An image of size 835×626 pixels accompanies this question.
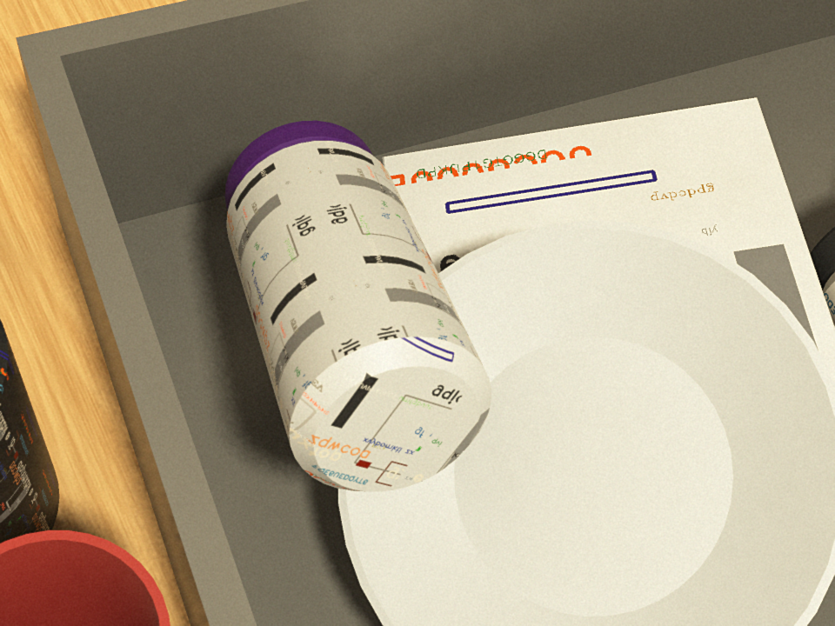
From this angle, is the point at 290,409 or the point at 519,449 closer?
the point at 290,409

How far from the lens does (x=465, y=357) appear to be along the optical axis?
14.78 inches

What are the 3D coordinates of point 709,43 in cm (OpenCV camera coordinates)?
(14.3, -13.2, 62.6)

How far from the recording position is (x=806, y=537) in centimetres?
40.9

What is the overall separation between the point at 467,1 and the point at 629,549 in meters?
0.232

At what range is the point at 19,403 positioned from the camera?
41.2 centimetres

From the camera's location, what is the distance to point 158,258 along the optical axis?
0.557 m

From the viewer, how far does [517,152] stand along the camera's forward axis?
1.791ft

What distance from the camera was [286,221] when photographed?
16.34 inches

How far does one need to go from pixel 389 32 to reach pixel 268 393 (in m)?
0.157

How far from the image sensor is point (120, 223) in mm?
563

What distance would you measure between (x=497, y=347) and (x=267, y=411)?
11.7 centimetres

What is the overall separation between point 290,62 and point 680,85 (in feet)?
0.730

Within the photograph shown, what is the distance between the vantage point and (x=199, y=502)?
38.5 cm

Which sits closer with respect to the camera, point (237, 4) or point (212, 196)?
point (237, 4)

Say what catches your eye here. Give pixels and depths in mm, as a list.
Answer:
- plate [617, 448]: 445 mm

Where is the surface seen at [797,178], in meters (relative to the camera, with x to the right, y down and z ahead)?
(0.184, -0.065, 0.619)

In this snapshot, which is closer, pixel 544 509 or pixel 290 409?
pixel 290 409
